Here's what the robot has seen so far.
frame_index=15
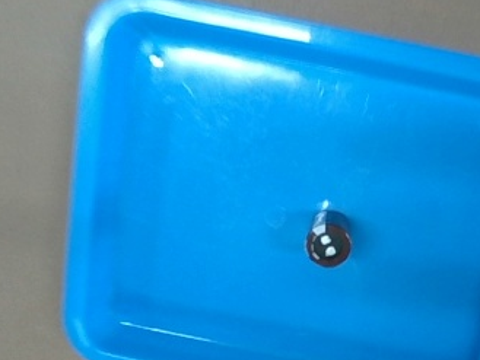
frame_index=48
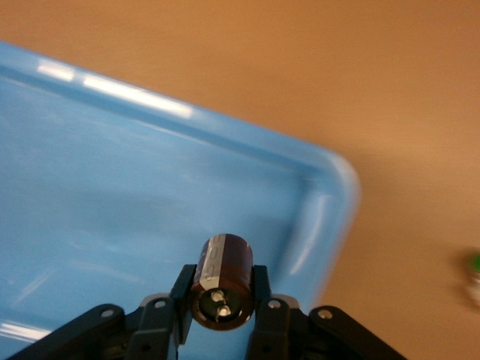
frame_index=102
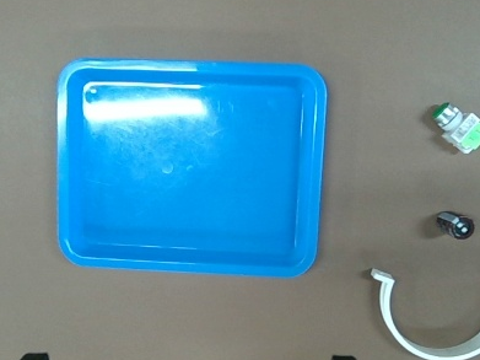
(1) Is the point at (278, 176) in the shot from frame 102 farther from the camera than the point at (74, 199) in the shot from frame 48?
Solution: Yes.
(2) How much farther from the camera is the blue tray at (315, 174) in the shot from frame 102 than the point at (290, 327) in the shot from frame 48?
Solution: 19.2 inches.
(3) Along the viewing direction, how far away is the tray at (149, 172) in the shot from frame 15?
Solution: Approx. 16.5 inches.
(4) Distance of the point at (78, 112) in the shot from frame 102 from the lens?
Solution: Approx. 23.9 inches.
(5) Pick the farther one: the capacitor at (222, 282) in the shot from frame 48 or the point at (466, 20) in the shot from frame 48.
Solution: The point at (466, 20) in the shot from frame 48.
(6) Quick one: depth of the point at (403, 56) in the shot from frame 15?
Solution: Approx. 13.7 inches.
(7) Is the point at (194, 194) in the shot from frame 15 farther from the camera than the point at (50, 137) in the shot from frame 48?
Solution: Yes.
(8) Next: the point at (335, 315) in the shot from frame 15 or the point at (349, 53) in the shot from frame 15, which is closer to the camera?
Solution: The point at (349, 53) in the shot from frame 15.
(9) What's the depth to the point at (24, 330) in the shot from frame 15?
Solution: Approx. 18.0 inches.
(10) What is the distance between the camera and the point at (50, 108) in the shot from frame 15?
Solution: Approx. 16.7 inches.
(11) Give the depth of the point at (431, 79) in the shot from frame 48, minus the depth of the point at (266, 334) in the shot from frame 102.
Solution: -16.2 inches.
